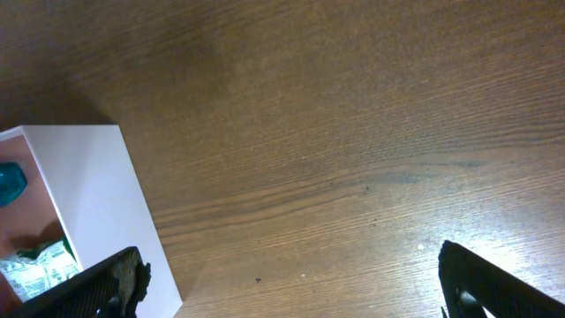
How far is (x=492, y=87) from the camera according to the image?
0.764 feet

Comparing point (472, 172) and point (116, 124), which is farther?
point (116, 124)

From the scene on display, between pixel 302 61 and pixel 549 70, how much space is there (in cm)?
19.7

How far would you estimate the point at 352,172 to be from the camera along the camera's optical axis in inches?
10.01

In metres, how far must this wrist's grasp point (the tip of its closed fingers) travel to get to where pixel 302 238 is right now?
0.178

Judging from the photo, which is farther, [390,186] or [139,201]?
[139,201]

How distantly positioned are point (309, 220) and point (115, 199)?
17.0 centimetres

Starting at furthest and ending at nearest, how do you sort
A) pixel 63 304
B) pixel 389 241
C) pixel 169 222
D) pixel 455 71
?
pixel 169 222, pixel 389 241, pixel 455 71, pixel 63 304

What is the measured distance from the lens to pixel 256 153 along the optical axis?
262 mm

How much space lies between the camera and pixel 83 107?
10.86 inches

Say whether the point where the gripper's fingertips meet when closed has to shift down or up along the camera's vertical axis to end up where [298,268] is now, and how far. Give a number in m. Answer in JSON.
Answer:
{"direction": "down", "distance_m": 0.069}

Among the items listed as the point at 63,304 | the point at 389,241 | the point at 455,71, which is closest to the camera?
the point at 63,304

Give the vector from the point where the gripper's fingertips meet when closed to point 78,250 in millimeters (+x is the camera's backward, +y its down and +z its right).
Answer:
(-100, 29, -139)

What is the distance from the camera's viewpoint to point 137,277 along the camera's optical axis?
0.296 ft

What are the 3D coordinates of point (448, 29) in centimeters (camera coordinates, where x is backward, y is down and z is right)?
(-23.2, -10.5, 13.7)

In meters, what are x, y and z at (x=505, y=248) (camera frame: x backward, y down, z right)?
(-0.248, 0.079, 0.197)

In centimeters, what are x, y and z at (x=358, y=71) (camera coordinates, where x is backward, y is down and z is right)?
(-24.3, -7.4, 6.7)

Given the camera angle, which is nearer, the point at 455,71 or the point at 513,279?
the point at 513,279

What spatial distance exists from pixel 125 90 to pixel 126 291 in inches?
9.19

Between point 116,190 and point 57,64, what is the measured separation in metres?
0.142

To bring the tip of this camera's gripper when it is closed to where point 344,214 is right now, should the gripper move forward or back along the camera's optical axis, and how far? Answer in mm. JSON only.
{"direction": "forward", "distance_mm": 165}

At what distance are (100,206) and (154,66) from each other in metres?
0.131

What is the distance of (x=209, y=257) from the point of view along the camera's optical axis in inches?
11.01

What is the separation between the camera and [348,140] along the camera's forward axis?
0.824ft

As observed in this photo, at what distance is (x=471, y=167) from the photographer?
242mm

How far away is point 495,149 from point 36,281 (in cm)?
43.2

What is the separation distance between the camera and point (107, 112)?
274 millimetres
